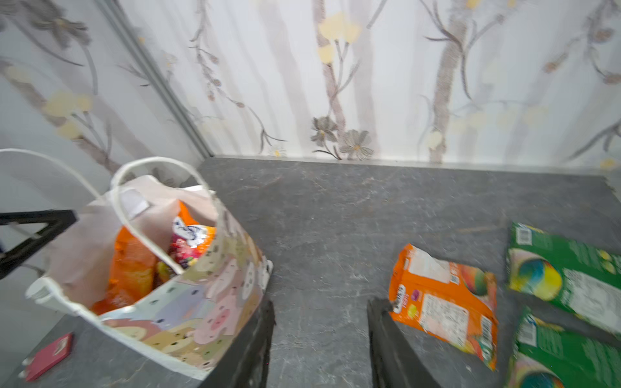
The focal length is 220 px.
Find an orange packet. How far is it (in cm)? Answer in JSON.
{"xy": [443, 293], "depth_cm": 34.2}
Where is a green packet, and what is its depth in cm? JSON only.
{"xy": [557, 268], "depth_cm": 33.5}
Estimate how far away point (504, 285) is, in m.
0.365
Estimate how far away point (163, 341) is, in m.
0.237
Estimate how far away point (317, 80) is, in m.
0.562
